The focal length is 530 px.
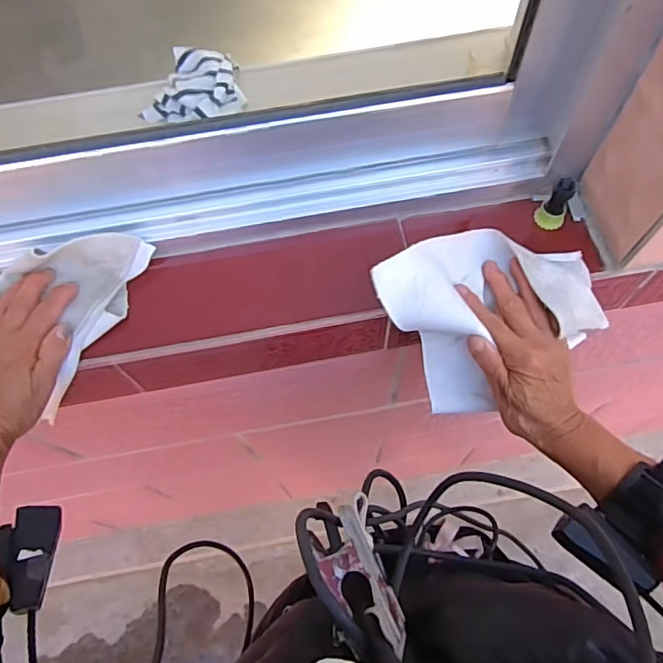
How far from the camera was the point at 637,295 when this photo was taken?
504 mm

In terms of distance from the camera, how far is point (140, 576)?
126.5 centimetres

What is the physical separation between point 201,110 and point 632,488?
49.4cm

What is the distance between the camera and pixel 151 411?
22.59 inches

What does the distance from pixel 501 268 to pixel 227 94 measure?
315mm

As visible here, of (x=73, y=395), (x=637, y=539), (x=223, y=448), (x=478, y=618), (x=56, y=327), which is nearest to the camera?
(x=478, y=618)

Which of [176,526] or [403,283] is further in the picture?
[176,526]

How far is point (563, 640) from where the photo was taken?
23.4 centimetres

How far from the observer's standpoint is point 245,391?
0.56 m

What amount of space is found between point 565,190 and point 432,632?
362 millimetres

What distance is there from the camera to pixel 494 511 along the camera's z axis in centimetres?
131.2

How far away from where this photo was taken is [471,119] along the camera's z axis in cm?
51.1

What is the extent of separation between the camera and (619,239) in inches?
17.73

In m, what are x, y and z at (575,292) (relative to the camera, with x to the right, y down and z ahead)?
(0.209, -0.034, 0.453)

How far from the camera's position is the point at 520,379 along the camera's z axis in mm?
417

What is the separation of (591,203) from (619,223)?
0.05 m

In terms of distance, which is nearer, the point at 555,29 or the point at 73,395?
the point at 555,29

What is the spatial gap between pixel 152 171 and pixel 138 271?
103mm

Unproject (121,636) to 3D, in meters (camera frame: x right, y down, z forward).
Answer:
(-0.490, 0.713, 1.234)

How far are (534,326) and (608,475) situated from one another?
12.5 cm

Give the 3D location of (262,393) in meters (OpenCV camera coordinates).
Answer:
(-0.075, 0.068, 0.578)

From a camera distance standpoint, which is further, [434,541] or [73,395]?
[73,395]

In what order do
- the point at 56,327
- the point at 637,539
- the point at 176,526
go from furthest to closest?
the point at 176,526 → the point at 56,327 → the point at 637,539
